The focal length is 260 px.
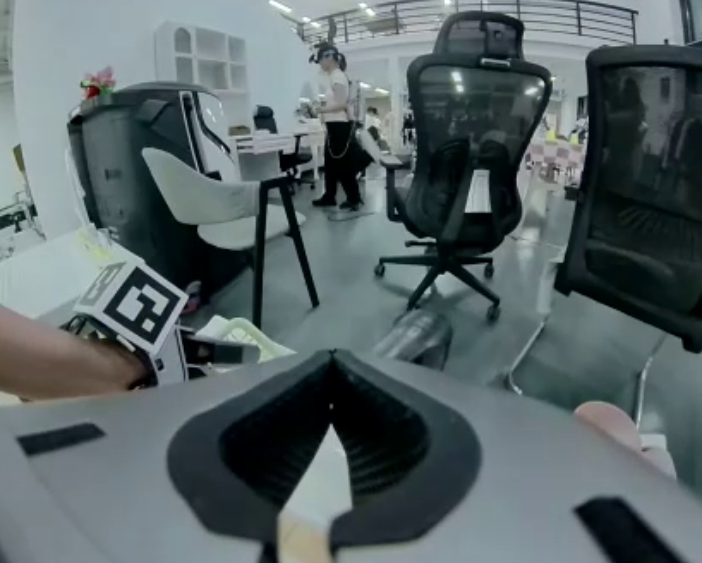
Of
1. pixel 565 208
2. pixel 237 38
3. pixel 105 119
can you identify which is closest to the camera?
pixel 105 119

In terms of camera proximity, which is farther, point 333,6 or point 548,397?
point 333,6

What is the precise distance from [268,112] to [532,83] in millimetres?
3131

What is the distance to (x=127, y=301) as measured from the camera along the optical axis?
0.578ft

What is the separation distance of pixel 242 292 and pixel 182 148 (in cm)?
77.9

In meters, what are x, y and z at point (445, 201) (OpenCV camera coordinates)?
(0.368, -0.297, 0.937)

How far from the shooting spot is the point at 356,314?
1.192 m

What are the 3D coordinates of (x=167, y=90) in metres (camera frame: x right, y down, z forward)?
(-0.784, -0.777, 0.747)

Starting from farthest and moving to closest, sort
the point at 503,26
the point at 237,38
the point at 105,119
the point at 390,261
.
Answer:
the point at 237,38 → the point at 390,261 → the point at 105,119 → the point at 503,26

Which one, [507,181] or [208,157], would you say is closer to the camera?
[507,181]

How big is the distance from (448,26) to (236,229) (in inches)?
40.28

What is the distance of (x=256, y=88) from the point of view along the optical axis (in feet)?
8.303

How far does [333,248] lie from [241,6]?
3213mm

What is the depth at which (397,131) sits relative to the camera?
4.950 m

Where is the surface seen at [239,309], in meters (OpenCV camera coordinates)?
(-0.531, 0.149, 1.197)

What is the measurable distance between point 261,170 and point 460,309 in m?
2.306

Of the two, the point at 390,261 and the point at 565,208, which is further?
the point at 565,208

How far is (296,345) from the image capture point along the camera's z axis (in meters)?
1.031

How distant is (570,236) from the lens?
1.912ft

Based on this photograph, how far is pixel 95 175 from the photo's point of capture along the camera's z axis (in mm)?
794

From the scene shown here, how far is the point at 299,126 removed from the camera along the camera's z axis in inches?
130.54

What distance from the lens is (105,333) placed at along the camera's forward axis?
6.41 inches

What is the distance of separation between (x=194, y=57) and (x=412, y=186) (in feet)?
7.877
